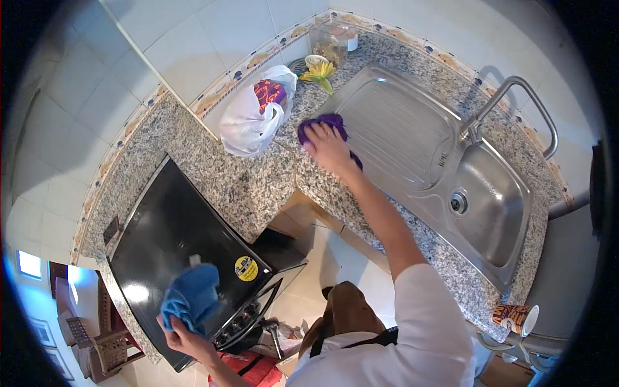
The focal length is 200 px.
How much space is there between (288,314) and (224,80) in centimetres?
130.7

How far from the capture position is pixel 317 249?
1225mm

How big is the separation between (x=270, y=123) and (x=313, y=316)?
122.9 cm

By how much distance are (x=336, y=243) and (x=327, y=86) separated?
3.025 feet

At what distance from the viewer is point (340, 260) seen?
1.185 m

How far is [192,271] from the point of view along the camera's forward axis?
30.6 cm

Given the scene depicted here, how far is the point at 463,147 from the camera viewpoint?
0.471 meters

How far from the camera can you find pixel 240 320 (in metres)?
0.488

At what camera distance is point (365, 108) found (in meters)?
0.561

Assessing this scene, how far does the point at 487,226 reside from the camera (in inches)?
19.04

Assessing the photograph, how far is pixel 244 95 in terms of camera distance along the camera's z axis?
1.442 feet

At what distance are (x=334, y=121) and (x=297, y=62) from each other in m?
0.310

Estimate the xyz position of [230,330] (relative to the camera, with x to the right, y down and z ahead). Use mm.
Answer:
(-230, 438, 473)

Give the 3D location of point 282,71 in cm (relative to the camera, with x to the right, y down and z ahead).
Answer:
(-5.3, -30.0, 43.2)

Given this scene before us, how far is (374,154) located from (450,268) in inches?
14.89

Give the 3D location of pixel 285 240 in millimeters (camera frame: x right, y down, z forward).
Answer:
(-114, 301, 1167)

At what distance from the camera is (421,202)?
1.456 feet

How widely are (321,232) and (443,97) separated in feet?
3.354
